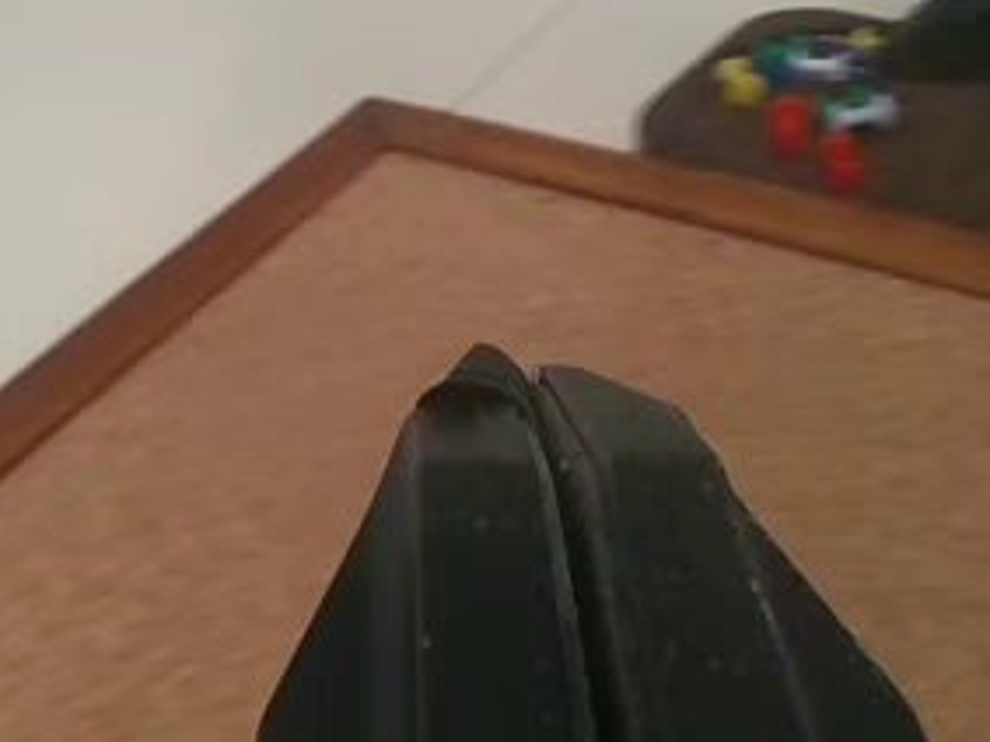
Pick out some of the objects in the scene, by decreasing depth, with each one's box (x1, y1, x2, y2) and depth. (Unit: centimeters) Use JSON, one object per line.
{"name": "colorful push pin", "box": [749, 38, 798, 94], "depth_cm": 34.7}
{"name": "colorful push pin", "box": [791, 42, 864, 84], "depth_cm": 34.4}
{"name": "colorful push pin", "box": [714, 56, 770, 108], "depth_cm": 33.9}
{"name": "colorful push pin", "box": [822, 88, 899, 133], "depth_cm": 32.4}
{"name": "colorful push pin", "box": [766, 94, 815, 158], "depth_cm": 32.3}
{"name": "colorful push pin", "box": [819, 130, 868, 192], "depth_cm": 30.8}

